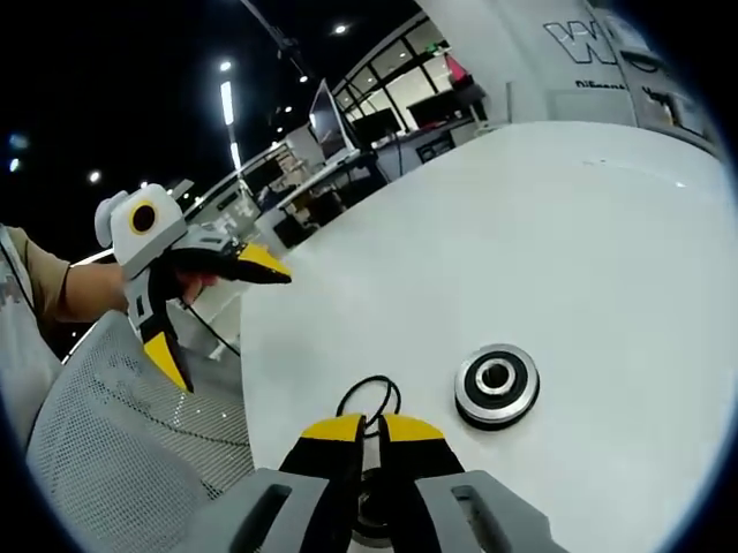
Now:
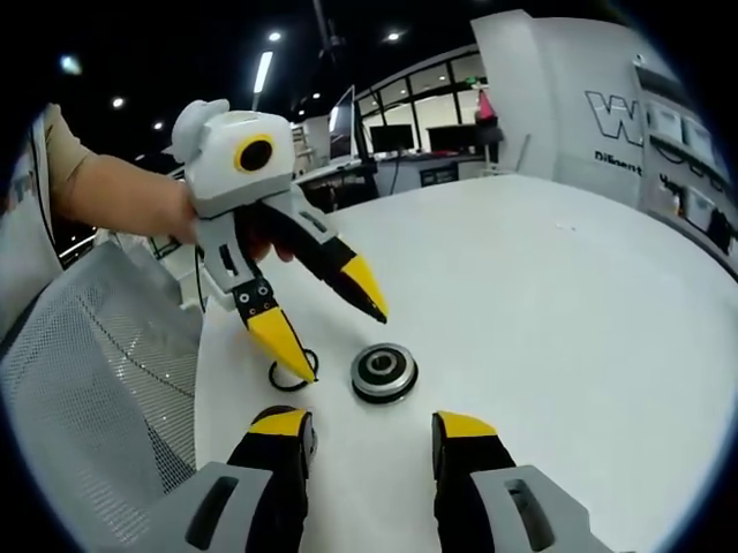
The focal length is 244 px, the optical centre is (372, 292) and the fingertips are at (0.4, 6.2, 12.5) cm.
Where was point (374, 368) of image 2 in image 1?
[486, 385]
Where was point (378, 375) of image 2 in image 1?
[492, 394]
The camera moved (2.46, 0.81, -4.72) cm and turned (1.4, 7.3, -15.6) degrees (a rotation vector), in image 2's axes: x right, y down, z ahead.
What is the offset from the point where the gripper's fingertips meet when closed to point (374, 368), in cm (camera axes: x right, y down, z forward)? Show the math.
Same point in image 1: (486, 385)
Lens distortion: too large to triangulate
Depth ~ 15.0 cm
Right of the camera = (x - centre x) * depth / focal length = (374 - 372) * 15.0 / 244 = 0.1 cm
Down from the camera = (y - centre y) * depth / focal length = (368 - 292) * 15.0 / 244 = 4.7 cm
From the fingertips = (right, down, depth) - fingertips = (0.1, 4.7, 15.0) - (0.4, 6.2, 12.5) = (-0.3, -1.5, 2.5) cm
Would the fingertips close on that exact spot? no
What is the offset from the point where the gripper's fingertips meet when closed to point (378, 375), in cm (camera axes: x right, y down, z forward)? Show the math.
Same point in image 1: (492, 394)
Lens distortion: too large to triangulate
Depth ~ 14.4 cm
Right of the camera ~ 0.4 cm
Down from the camera ~ 5.1 cm
From the fingertips = (right, down, depth) - fingertips = (0.4, 5.1, 14.4) - (0.4, 6.2, 12.5) = (0.0, -1.1, 1.9) cm
Would the fingertips close on that exact spot? no
